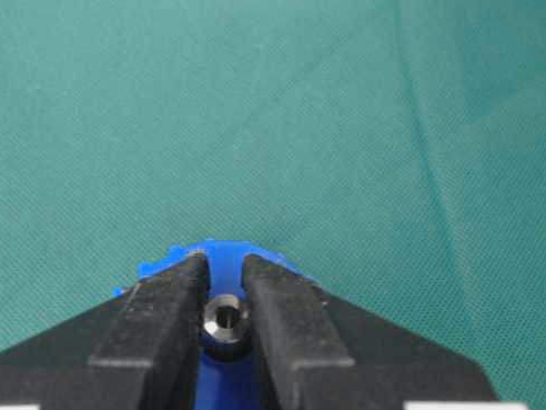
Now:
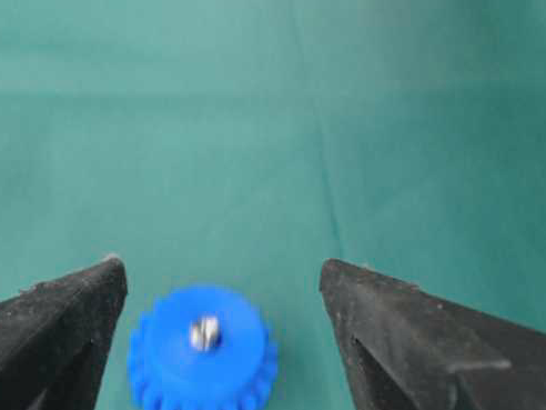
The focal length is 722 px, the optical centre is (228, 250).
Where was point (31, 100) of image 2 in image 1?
out of view
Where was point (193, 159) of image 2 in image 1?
[203, 13]
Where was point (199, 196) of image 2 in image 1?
[212, 72]
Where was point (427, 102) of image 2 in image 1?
out of view
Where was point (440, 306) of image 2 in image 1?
on the gripper
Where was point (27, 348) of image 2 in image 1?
on the gripper
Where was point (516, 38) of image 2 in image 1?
out of view
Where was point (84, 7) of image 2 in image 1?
out of view
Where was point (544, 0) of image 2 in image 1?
out of view
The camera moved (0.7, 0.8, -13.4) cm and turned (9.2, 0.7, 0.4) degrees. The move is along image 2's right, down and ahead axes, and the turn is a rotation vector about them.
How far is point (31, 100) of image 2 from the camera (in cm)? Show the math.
Same point in image 1: out of view, so can't triangulate
Depth ≈ 40.4 cm
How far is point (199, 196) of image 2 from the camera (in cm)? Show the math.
Same point in image 1: (212, 72)
Lens distortion: small
Without the rotation = (212, 72) rotated by (-9.2, -0.7, -0.4) degrees = (203, 191)
Shift in y = 191 - 196 = -5 px, too small to triangulate
Depth ≈ 38.2 cm
